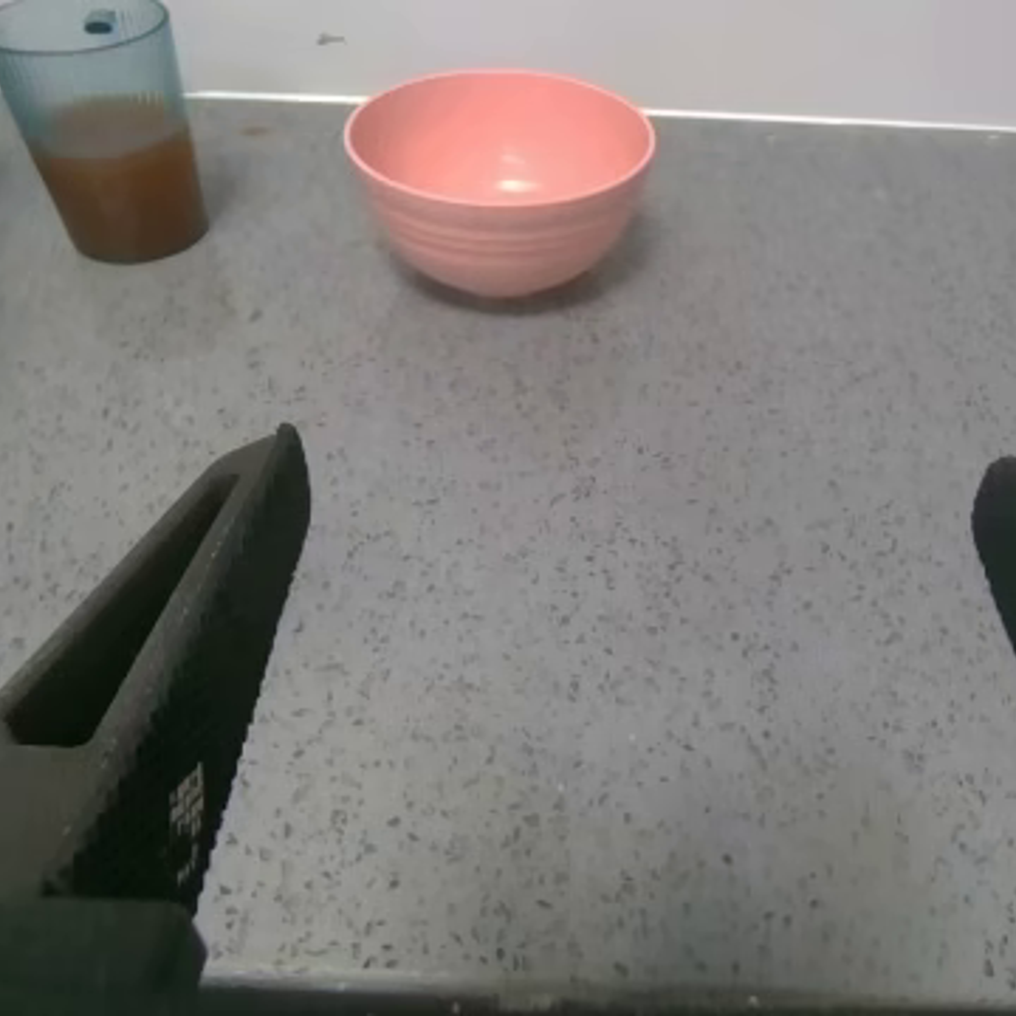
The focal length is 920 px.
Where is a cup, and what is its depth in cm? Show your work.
Pixel: (94, 125)
Edge pixels: (23, 141), (186, 111)
Size in the image = √((186 − 23)² + (141 − 111)²) = 166 px
Actual size ≈ 7.6 cm
Depth = focal length × actual size / size in the image = 920 × 7.6 / 166 = 42.1 cm
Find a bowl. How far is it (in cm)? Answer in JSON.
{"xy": [500, 173], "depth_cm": 50.4}
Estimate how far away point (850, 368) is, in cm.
43.4
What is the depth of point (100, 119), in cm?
42.1
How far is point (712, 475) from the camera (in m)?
0.380
